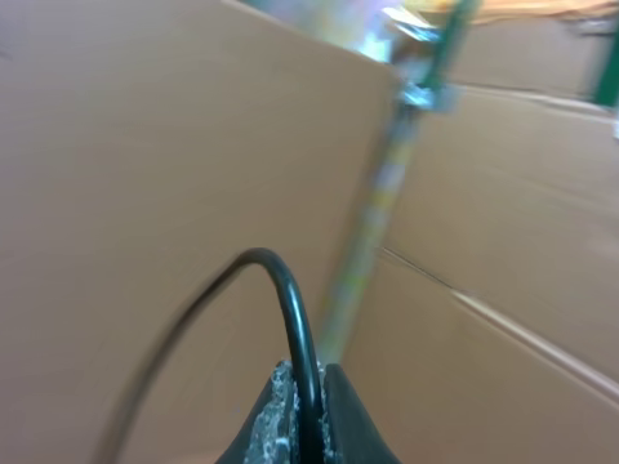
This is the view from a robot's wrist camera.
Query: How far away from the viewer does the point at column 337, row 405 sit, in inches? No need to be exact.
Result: 3 inches.
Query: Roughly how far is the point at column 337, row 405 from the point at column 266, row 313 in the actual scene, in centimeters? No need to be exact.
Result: 69 centimeters.
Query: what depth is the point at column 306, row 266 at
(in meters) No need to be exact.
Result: 0.75 meters.
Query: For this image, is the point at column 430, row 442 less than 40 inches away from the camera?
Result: Yes.
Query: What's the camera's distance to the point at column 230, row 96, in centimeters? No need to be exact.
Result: 57 centimeters.
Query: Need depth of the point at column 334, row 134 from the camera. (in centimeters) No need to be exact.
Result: 68 centimeters.
